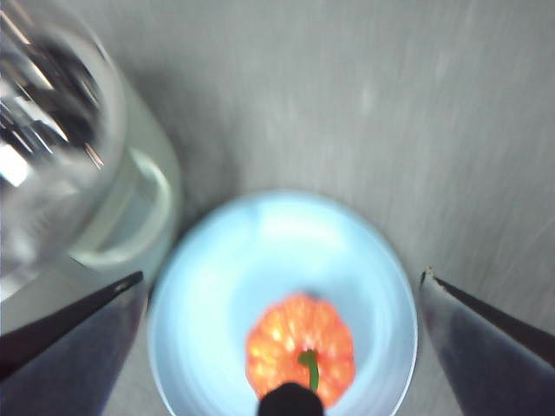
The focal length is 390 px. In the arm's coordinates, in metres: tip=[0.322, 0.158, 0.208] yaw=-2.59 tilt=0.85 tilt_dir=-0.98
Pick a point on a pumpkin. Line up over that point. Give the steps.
Pumpkin: pixel (299, 344)
Going straight down, the gripper lands at: (290, 344)
Offset right in the picture ≈ 0.006 m
Offset up in the picture ≈ 0.000 m
Picture right, in the arm's axes = (cos(yaw), sin(yaw)) = (cos(-2.59), sin(-2.59)) = (-0.852, -0.524)
Picture up, in the arm's axes = (-sin(yaw), cos(yaw)) = (0.524, -0.852)
Move = offset right * picture right + offset up * picture up = 0.006 * (-0.852, -0.524) + 0.000 * (0.524, -0.852) = (-0.005, -0.003) m
Goal = tip + move = (0.322, 0.158) + (-0.005, -0.003) = (0.317, 0.155) m
Distance to move = sqrt((-0.005)^2 + (-0.003)^2) = 0.006 m
Lined up before moving (within 0.02 m)? 0.006 < 0.02, so yes
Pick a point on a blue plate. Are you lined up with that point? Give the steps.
Blue plate: pixel (266, 247)
Going straight down, the gripper lands at: (290, 344)
Offset right in the picture ≈ -0.021 m
Offset up in the picture ≈ 0.087 m
Picture right, in the arm's axes = (cos(yaw), sin(yaw)) = (cos(-2.59), sin(-2.59)) = (-0.852, -0.524)
Picture up, in the arm's axes = (-sin(yaw), cos(yaw)) = (0.524, -0.852)
Move = offset right * picture right + offset up * picture up = -0.021 * (-0.852, -0.524) + 0.087 * (0.524, -0.852) = (0.063, -0.063) m
Goal = tip + move = (0.322, 0.158) + (0.063, -0.063) = (0.385, 0.095) m
Distance to move = sqrt(0.063^2 + (-0.063)^2) = 0.089 m
Lined up (within 0.02 m)? 0.089 >= 0.02, so no
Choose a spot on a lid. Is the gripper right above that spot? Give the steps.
Lid: pixel (62, 114)
Going straight down, the gripper lands at: (290, 344)
Offset right in the picture ≈ -0.200 m
Offset up in the picture ≈ 0.191 m
Picture right, in the arm's axes = (cos(yaw), sin(yaw)) = (cos(-2.59), sin(-2.59)) = (-0.852, -0.524)
Picture up, in the arm's axes = (-sin(yaw), cos(yaw)) = (0.524, -0.852)
Move = offset right * picture right + offset up * picture up = -0.200 * (-0.852, -0.524) + 0.191 * (0.524, -0.852) = (0.270, -0.058) m
Goal = tip + move = (0.322, 0.158) + (0.270, -0.058) = (0.592, 0.100) m
Distance to move = sqrt(0.270^2 + (-0.058)^2) = 0.276 m
Lined up (within 0.02 m)? 0.276 >= 0.02, so no
